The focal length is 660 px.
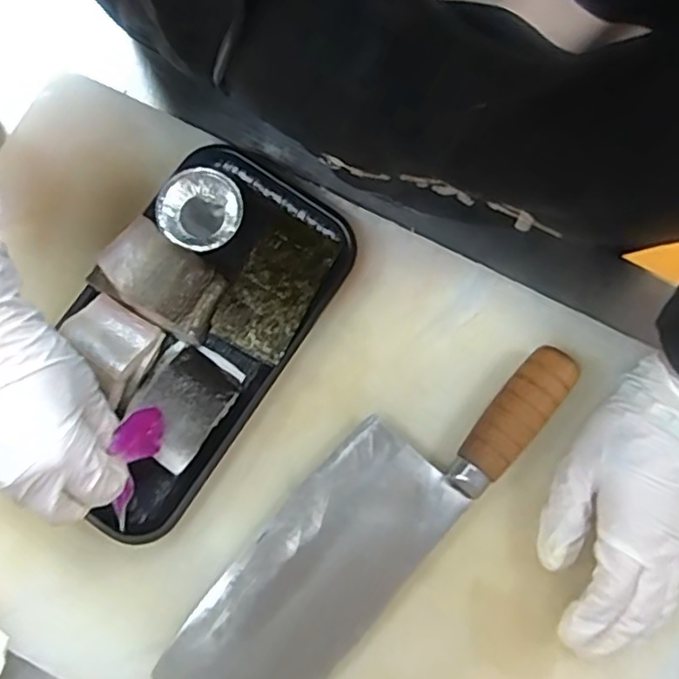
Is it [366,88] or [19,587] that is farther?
[19,587]

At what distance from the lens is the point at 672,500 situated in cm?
39.4

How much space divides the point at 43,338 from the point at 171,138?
0.198 m

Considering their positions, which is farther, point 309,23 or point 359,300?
point 359,300

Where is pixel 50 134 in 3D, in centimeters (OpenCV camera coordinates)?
(-20.3, -14.3, 43.2)

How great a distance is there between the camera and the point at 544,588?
430 mm

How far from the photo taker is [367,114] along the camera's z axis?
24.0 cm

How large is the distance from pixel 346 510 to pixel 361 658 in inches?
3.41

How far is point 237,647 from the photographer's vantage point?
0.404 m

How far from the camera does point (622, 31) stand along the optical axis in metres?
0.192

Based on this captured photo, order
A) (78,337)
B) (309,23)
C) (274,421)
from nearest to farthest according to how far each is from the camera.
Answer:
(309,23)
(78,337)
(274,421)

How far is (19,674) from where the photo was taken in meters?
0.403

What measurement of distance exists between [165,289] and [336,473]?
155mm

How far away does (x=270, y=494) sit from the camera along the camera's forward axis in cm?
42.0

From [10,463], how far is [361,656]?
240 millimetres

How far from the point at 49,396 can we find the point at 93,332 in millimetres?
91

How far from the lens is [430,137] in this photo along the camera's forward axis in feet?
0.753

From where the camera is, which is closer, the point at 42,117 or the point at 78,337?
the point at 78,337

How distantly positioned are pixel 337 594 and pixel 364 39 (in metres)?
0.320

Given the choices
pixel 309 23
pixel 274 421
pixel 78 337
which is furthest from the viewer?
pixel 274 421

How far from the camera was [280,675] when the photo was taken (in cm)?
40.5

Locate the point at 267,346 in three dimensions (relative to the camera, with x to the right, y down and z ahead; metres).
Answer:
(-0.047, 0.003, 0.407)

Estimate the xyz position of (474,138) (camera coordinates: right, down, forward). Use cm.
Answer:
(4.3, -6.7, 21.9)
